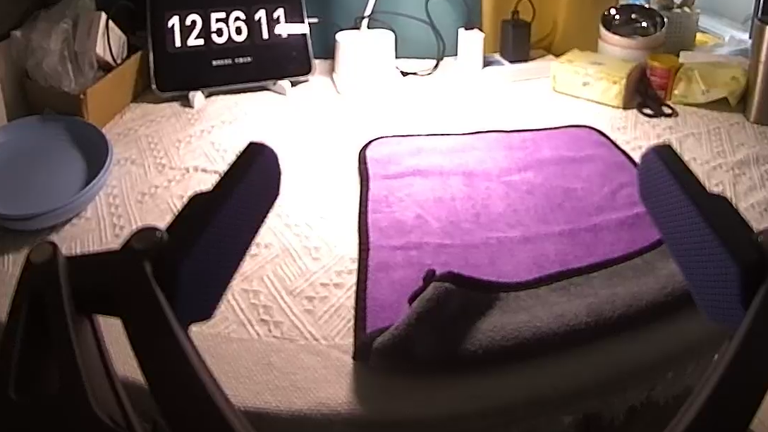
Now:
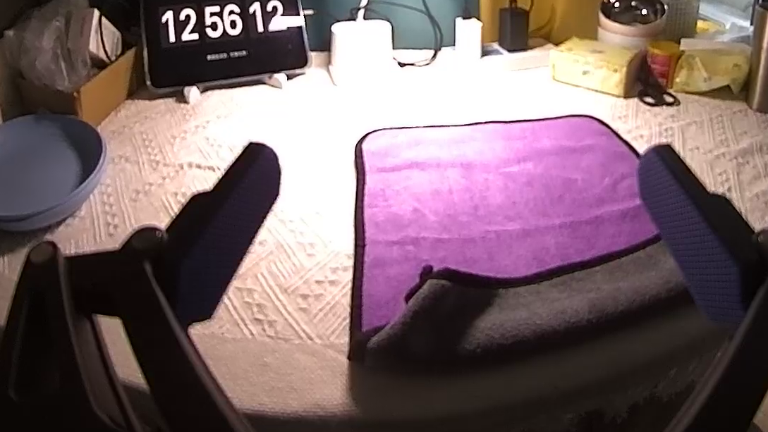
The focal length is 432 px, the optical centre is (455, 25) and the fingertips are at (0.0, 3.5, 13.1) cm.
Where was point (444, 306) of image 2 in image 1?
[447, 309]
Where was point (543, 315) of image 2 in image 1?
[543, 318]
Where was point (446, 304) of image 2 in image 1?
[449, 307]
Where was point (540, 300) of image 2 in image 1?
[540, 304]
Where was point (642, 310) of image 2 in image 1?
[640, 314]
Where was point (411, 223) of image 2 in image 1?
[414, 229]
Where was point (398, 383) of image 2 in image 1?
[401, 383]
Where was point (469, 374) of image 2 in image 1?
[470, 375]
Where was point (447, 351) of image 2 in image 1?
[449, 352]
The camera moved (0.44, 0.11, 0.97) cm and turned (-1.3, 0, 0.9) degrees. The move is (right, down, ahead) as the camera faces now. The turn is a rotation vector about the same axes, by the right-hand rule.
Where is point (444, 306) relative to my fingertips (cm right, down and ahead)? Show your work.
In image 1: (447, 309)
Lens distortion: too large to triangulate
Depth by eye ~ 22.0 cm
Right of the camera ~ -0.7 cm
Down from the camera ~ 17.0 cm
Offset = (right, down, depth) - fingertips = (-0.7, 17.0, 22.0) - (0.0, 3.5, 13.1) = (-0.7, 13.5, 8.9) cm
If I closed now, would that point be between the fingertips? no
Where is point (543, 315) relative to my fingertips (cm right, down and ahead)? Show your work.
In image 1: (543, 318)
Lens distortion: too large to triangulate
Depth by eye ~ 22.4 cm
Right of the camera ~ 5.6 cm
Down from the camera ~ 18.4 cm
Offset = (right, down, depth) - fingertips = (5.6, 18.4, 22.4) - (0.0, 3.5, 13.1) = (5.6, 14.9, 9.3) cm
If I closed now, would that point be between the fingertips? no
